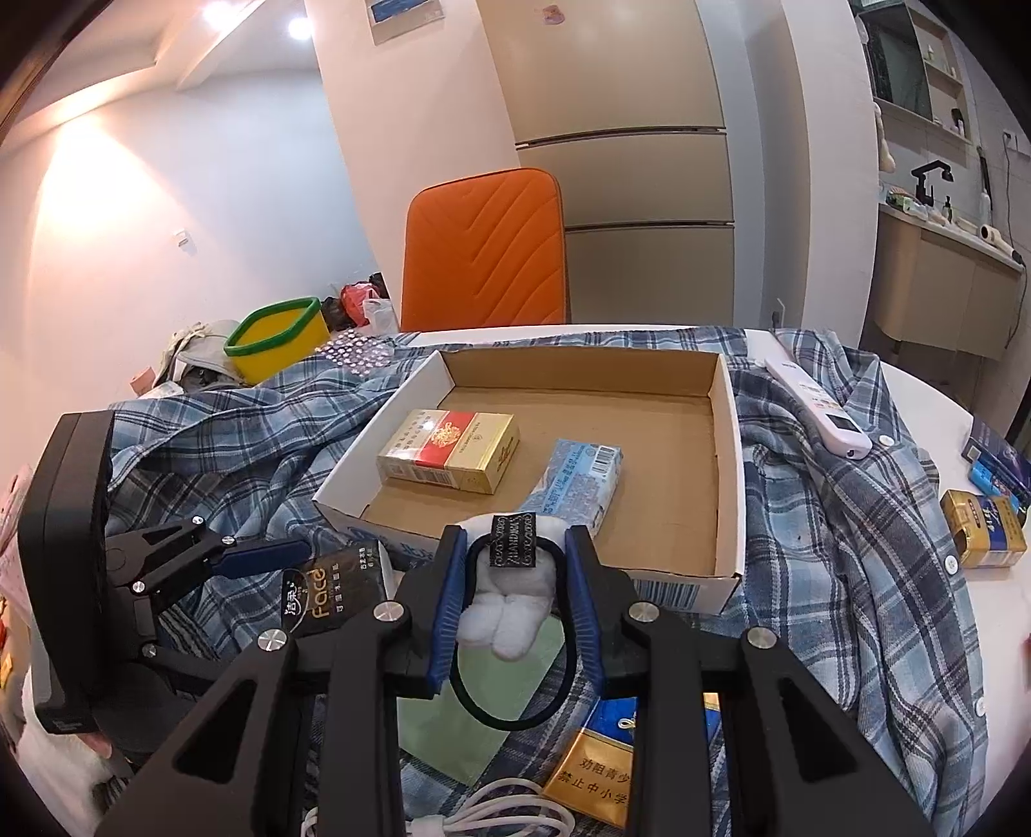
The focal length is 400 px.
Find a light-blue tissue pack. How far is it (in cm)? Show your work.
Position in the image: (577, 480)
Opposite edges: (547, 470), (613, 494)
Size in pixels = sqrt((613 - 547)**2 + (494 - 470)**2) = 70 px
Actual size ~ 4.0 cm
Depth = focal length * actual size / size in pixels = 400 * 4.0 / 70 = 22.9 cm
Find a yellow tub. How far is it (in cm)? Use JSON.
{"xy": [278, 345], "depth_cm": 39.4}
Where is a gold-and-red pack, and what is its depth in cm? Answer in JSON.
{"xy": [452, 451], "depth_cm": 26.0}
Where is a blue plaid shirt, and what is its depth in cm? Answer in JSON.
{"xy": [838, 516], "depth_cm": 16.8}
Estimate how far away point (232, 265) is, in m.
1.985
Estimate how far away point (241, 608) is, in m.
0.197
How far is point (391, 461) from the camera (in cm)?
27.3
